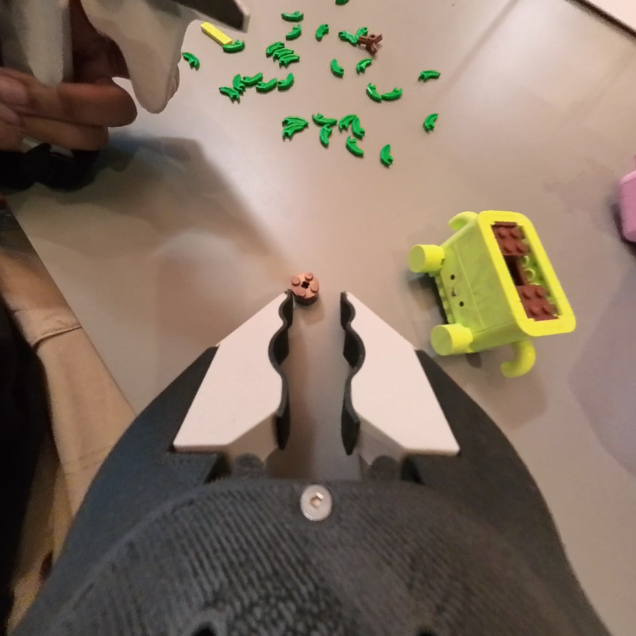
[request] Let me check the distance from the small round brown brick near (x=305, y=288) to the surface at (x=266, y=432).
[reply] 9.5 cm
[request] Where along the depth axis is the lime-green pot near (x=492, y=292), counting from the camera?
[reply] 12.4 cm
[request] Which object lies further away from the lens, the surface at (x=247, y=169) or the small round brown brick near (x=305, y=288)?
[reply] the surface at (x=247, y=169)
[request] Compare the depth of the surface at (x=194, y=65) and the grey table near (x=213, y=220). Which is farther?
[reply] the surface at (x=194, y=65)
